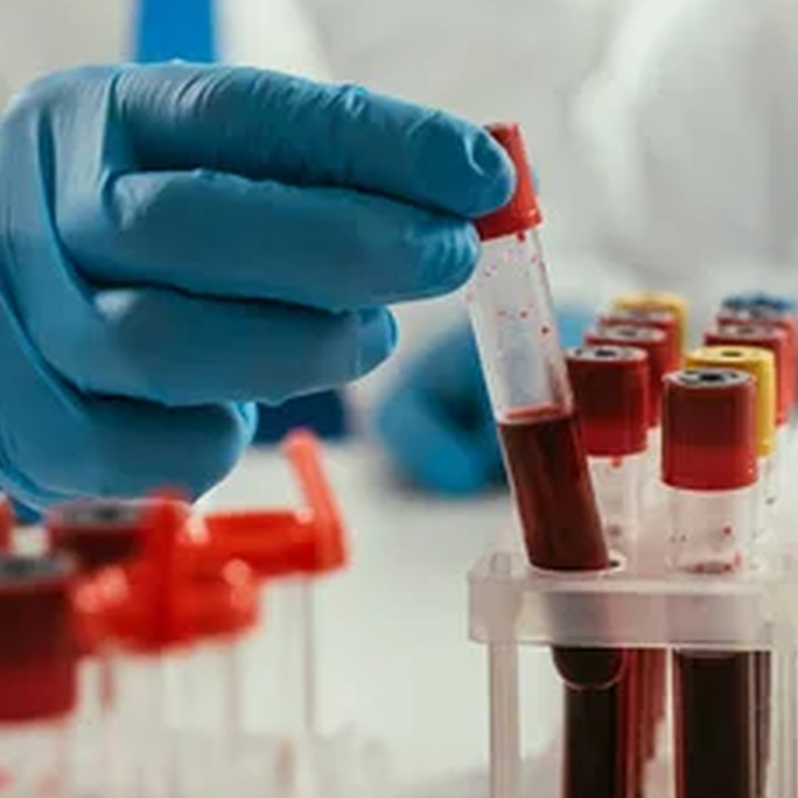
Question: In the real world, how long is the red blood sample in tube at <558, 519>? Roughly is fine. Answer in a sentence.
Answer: Along its longest axis, the red blood sample in tube at <558, 519> measures 5 cm.

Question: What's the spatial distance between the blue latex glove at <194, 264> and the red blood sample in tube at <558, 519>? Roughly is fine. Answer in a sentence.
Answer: From the blue latex glove at <194, 264> to the red blood sample in tube at <558, 519> it is 9 cm.

